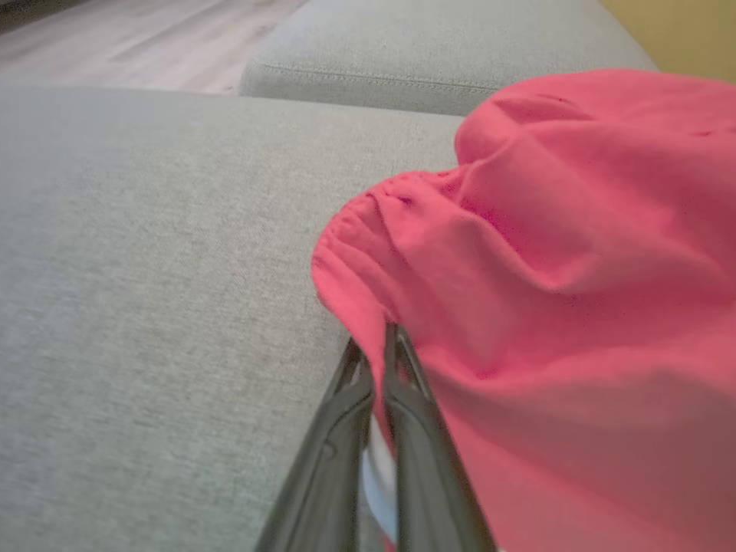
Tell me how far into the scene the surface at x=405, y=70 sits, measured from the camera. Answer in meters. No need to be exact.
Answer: 0.45 m or so.
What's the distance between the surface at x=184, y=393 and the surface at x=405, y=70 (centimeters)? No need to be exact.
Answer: That's roughly 45 cm.
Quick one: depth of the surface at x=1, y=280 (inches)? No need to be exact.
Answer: Depth: 6 in.
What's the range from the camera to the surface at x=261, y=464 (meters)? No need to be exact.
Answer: The depth is 0.10 m.
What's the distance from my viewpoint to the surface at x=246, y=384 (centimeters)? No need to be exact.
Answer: That's 12 cm.
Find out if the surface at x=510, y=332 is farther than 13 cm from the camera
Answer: no
